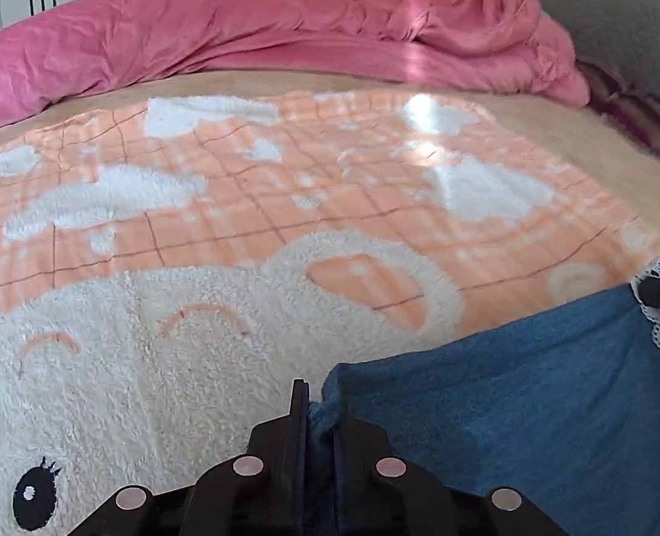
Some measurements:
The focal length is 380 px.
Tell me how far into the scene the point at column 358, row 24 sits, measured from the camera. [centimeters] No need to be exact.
58 centimeters
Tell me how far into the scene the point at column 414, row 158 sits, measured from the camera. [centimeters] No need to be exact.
34 centimeters
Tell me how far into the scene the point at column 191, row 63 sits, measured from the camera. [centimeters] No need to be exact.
55 centimeters
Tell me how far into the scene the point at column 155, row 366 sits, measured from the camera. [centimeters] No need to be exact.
16 centimeters
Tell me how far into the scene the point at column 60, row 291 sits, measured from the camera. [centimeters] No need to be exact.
18 centimeters
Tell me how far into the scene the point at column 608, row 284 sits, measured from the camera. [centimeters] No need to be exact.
23 centimeters
